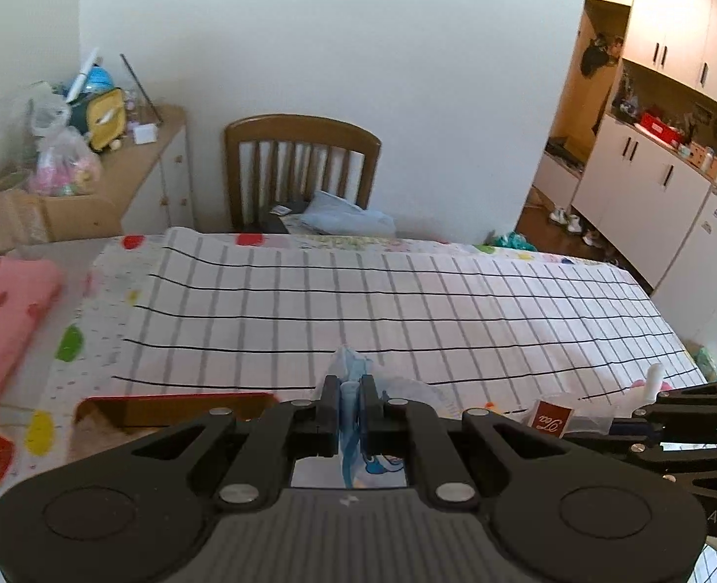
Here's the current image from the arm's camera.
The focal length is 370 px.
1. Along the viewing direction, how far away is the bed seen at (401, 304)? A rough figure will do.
0.48m
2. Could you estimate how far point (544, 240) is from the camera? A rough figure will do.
2.27m
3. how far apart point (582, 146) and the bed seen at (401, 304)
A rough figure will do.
2.79m
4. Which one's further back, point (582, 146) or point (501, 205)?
point (582, 146)
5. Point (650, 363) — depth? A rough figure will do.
0.46m
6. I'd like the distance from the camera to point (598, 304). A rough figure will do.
0.55m
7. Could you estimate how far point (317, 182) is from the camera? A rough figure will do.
1.11m
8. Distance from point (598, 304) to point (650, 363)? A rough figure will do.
0.15m
